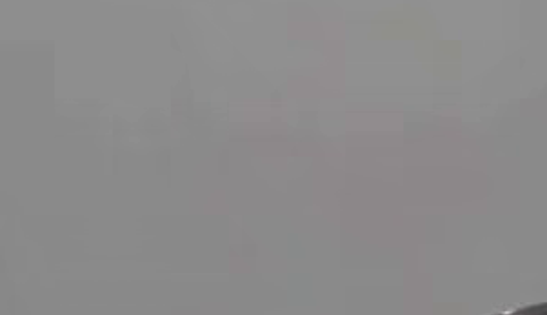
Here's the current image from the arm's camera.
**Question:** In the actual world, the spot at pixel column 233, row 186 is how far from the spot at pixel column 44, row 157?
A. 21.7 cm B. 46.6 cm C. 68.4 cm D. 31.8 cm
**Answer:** A. 21.7 cm

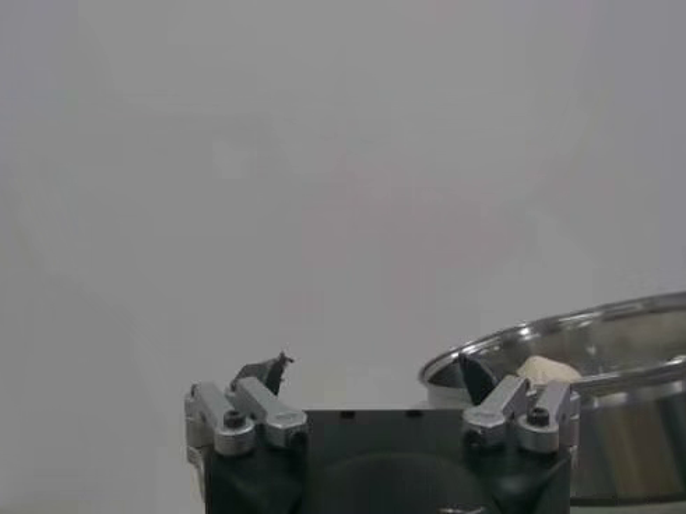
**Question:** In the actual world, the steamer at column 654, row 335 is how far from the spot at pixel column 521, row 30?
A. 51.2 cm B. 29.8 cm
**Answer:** A. 51.2 cm

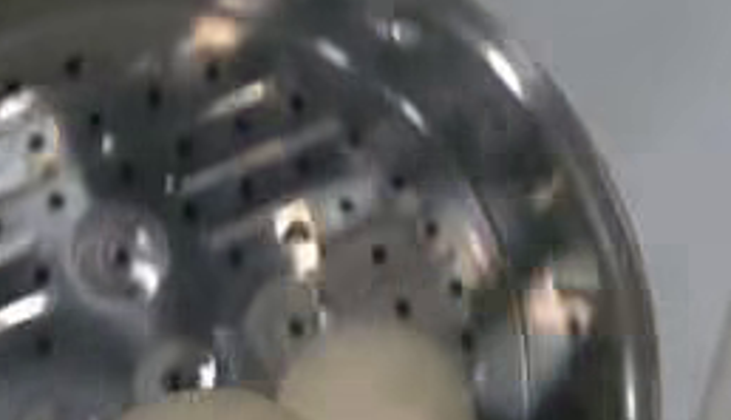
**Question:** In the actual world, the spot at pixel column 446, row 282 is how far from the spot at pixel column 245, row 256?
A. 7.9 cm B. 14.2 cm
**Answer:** A. 7.9 cm

